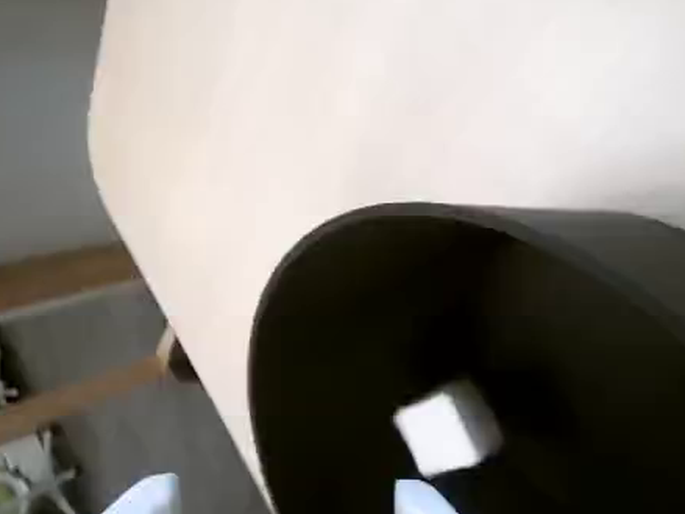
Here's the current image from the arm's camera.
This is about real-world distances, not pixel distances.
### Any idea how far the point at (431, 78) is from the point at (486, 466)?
5.9in.

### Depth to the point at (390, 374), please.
8.2in.

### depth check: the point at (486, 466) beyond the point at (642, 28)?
Yes.

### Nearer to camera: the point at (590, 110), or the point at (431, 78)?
The point at (590, 110).

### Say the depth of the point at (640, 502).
7.5in.

